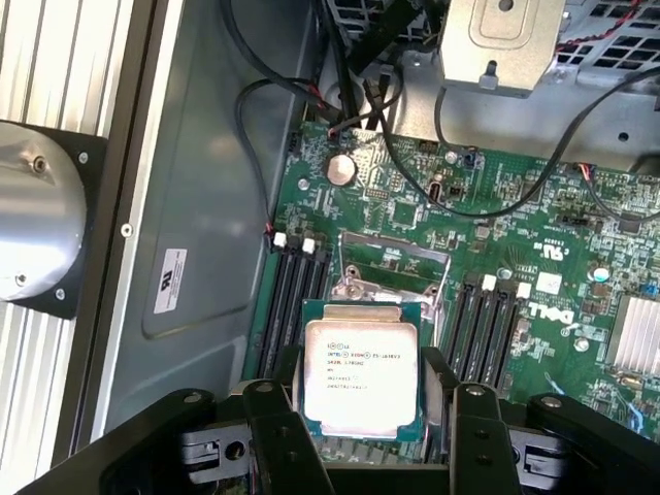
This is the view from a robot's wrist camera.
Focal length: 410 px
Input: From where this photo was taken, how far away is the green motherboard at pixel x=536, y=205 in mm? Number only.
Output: 255
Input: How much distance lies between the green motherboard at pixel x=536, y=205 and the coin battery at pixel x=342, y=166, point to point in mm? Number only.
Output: 128
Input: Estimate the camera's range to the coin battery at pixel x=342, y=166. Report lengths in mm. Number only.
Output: 279
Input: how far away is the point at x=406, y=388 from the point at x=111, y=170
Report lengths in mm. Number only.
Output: 128
